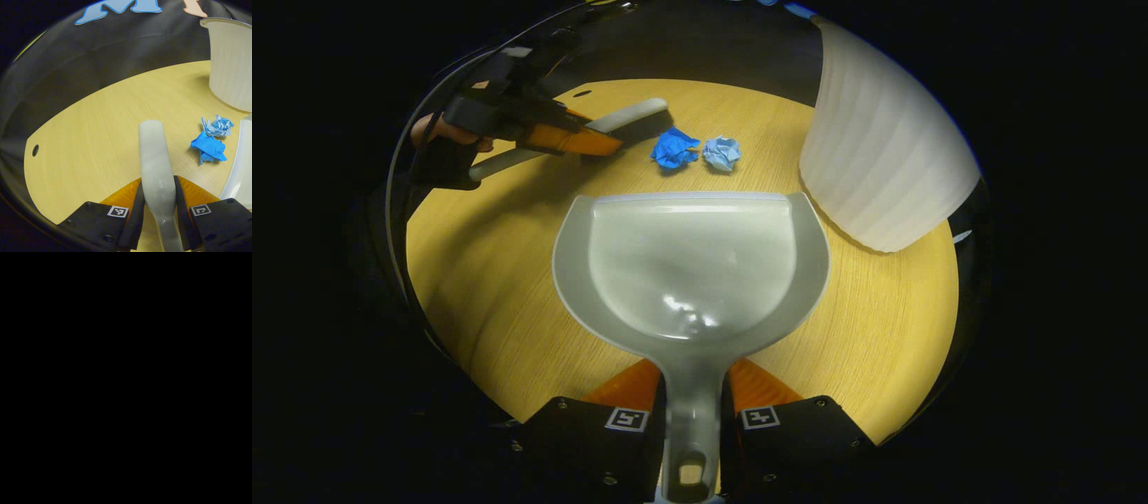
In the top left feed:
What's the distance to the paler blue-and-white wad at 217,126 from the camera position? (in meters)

Approximately 0.141 m.

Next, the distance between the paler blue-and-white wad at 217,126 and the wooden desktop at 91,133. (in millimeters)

Looks like 254 mm.

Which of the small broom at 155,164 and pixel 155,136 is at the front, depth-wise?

Should be the small broom at 155,164.

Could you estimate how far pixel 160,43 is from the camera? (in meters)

Pixel 160,43 sits about 0.311 m away.

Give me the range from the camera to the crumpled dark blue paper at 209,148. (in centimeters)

I'd say 12.1 cm.

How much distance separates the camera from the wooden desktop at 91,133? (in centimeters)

Close to 24.8 cm.

